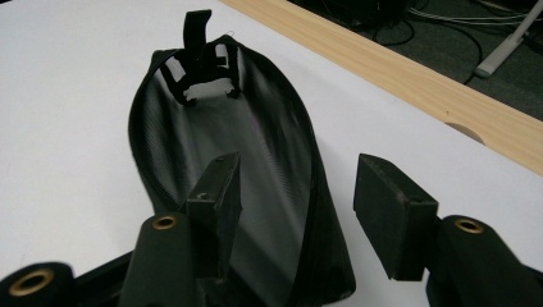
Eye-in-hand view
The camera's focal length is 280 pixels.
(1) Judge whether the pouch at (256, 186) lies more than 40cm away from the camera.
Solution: No.
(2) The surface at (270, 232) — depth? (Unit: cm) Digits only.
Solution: 18.7
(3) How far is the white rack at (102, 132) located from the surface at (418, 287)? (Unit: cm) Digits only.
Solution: Not in the image.
